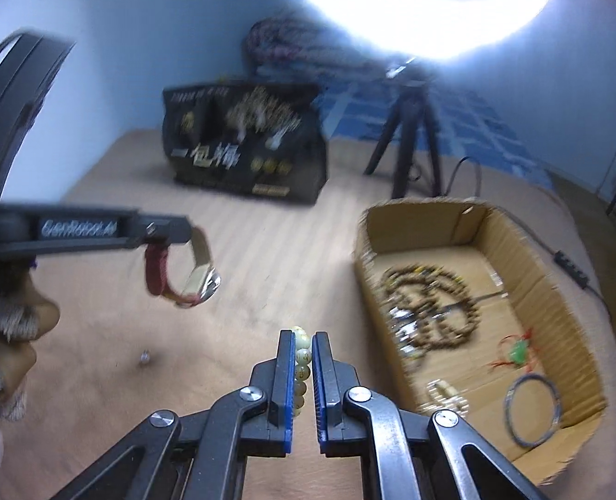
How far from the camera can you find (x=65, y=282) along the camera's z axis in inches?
10.39

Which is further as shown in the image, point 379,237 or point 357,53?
point 357,53

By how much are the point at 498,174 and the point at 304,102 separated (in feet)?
1.311

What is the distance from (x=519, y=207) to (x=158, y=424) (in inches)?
20.38

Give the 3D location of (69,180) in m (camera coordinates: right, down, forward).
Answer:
(-0.492, -0.154, 0.425)

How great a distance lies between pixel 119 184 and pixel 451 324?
1.725ft

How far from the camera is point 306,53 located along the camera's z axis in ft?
2.845

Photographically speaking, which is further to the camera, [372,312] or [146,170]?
[146,170]

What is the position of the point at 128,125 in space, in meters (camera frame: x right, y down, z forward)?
(-0.433, -0.312, 0.548)

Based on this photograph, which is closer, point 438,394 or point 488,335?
point 438,394

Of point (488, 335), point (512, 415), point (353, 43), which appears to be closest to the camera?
point (512, 415)

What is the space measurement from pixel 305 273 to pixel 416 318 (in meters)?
0.116

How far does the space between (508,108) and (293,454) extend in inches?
69.27

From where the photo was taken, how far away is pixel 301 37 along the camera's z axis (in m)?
0.823

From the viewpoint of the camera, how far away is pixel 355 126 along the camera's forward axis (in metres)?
0.582

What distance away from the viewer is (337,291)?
0.870 ft

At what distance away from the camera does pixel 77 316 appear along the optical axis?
0.766 feet

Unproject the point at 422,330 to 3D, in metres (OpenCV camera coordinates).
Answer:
(0.099, 0.068, 0.223)

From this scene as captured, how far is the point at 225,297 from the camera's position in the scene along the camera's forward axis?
10.20 inches

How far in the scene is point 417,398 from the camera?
13.6 centimetres

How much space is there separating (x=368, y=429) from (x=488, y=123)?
987 millimetres

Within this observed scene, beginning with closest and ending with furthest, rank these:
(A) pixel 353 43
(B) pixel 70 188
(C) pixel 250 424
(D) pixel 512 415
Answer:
(C) pixel 250 424 < (D) pixel 512 415 < (B) pixel 70 188 < (A) pixel 353 43

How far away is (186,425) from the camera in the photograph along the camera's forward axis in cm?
6.3
